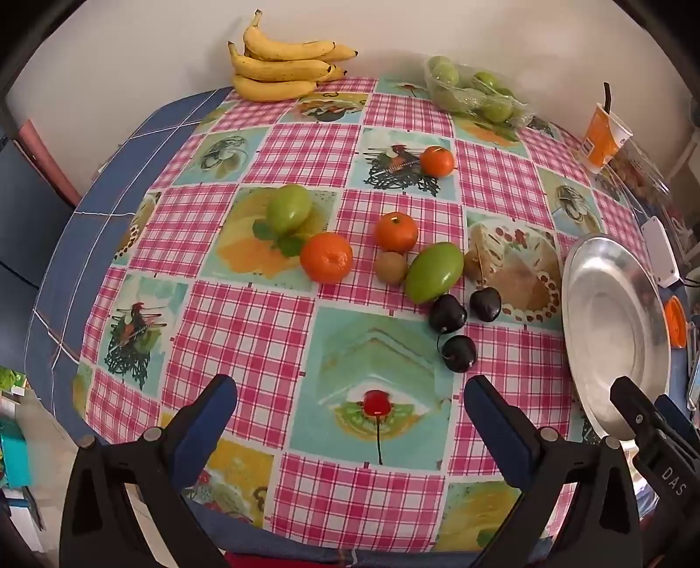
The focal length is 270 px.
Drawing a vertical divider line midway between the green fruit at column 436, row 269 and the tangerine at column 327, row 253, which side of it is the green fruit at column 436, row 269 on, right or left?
right
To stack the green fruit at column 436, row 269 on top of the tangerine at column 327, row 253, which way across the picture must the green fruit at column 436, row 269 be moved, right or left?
left
